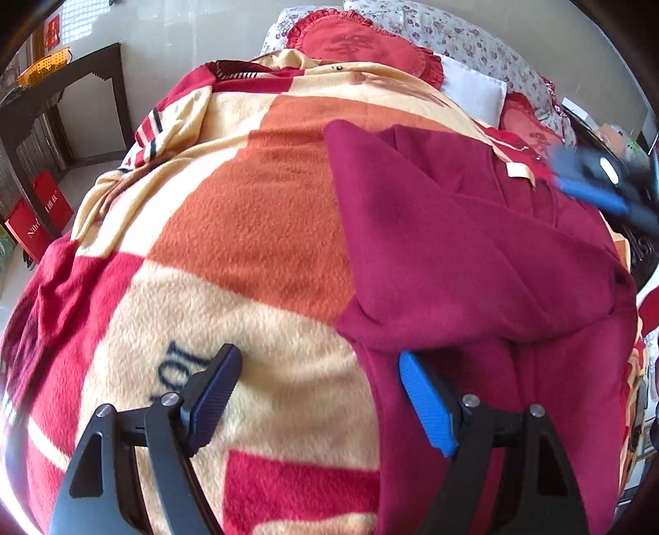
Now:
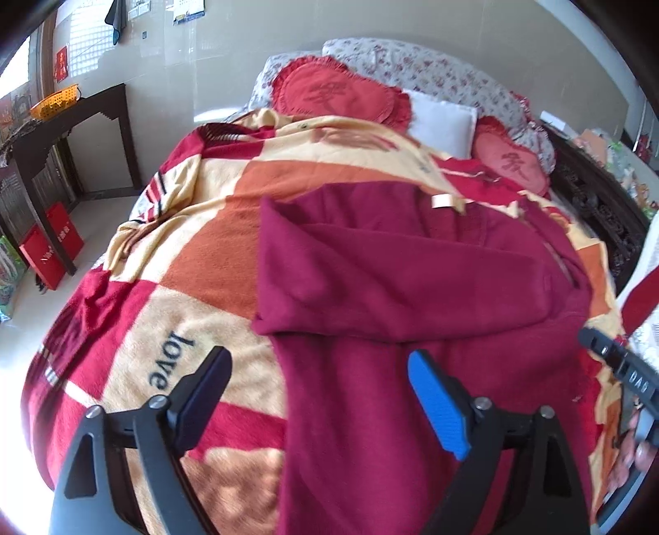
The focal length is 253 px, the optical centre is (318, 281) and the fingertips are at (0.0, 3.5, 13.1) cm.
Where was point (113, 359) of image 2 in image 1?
[79, 391]
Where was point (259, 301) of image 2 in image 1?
[315, 284]
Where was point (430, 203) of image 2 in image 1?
[505, 171]
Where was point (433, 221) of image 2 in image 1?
[510, 192]
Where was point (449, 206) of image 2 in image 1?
[526, 177]
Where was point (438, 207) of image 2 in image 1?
[515, 177]
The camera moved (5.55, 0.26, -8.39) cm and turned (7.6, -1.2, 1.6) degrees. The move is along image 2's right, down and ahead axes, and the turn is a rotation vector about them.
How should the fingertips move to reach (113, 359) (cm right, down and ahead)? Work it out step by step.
Match in image 1: (79, 391)
Lens distortion: too large to triangulate
Depth by eye ≈ 15.3 cm
Right of the camera ≈ -17.3 cm
Down from the camera ≈ 6.6 cm
From the fingertips = (right, down, depth) - fingertips = (-17.3, 6.6, 15.3) - (0.0, 3.5, 13.1) = (-17.3, 3.1, 2.2) cm
If I closed now, would that point be between the fingertips? no
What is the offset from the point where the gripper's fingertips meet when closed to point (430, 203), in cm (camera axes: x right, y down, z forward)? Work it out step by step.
Match in image 1: (505, 171)
Lens distortion: too large to triangulate
Depth by eye ≈ 28.6 cm
Right of the camera ≈ 14.1 cm
Down from the camera ≈ -9.8 cm
From the fingertips = (right, down, depth) - fingertips = (14.1, -9.8, 28.6) - (0.0, 3.5, 13.1) = (14.1, -13.3, 15.5) cm
If I closed now, would that point be between the fingertips? no
